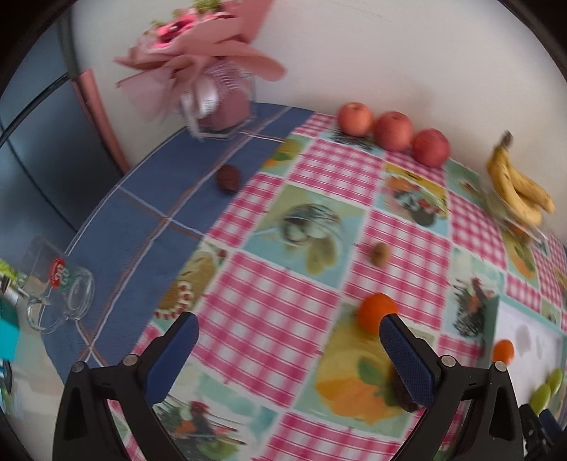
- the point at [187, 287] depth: 9 in
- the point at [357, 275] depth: 9 in
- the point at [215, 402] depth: 6 in
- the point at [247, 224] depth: 10 in
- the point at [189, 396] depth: 6 in
